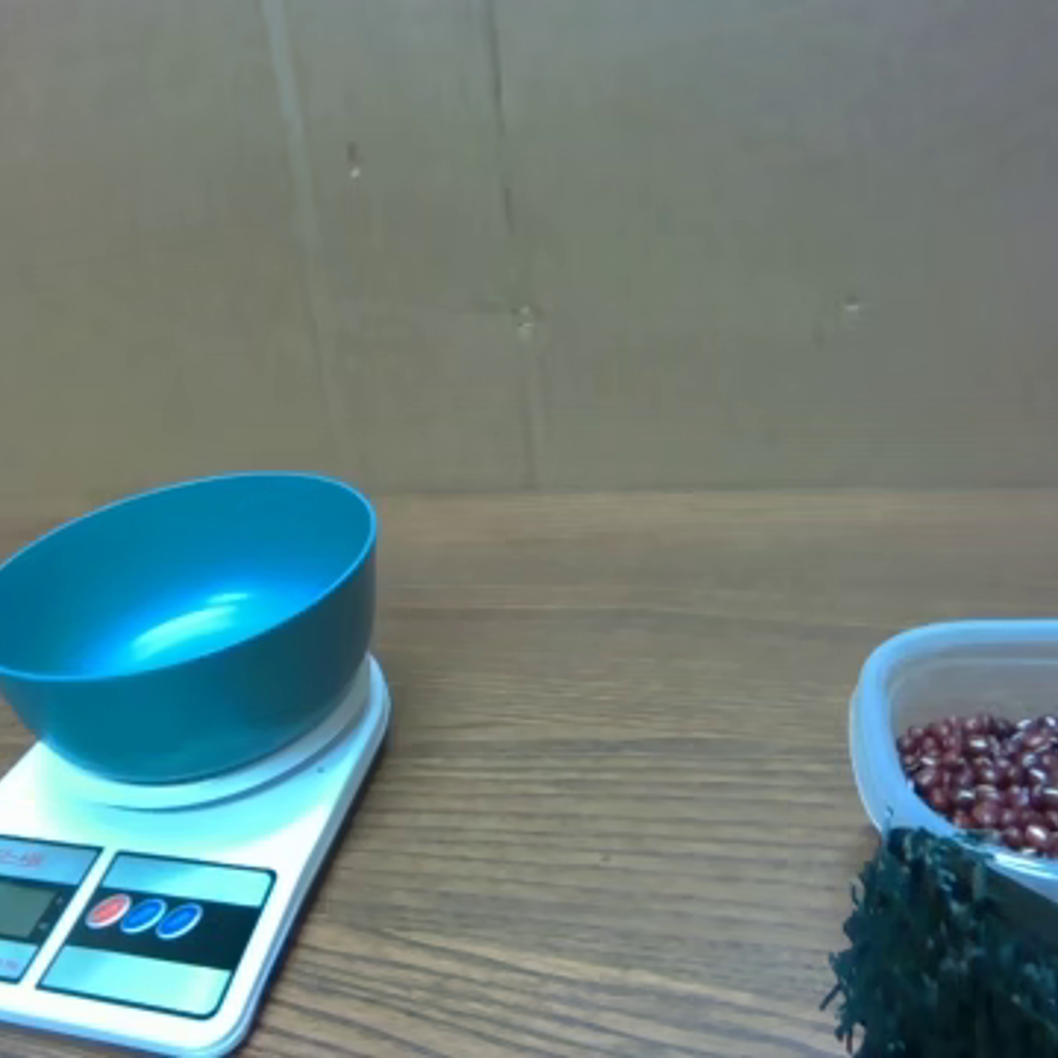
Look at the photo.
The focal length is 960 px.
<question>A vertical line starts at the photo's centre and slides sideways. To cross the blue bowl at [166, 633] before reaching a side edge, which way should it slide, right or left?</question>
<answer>Left.</answer>
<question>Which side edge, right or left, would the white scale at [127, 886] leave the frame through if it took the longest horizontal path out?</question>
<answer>Right.</answer>
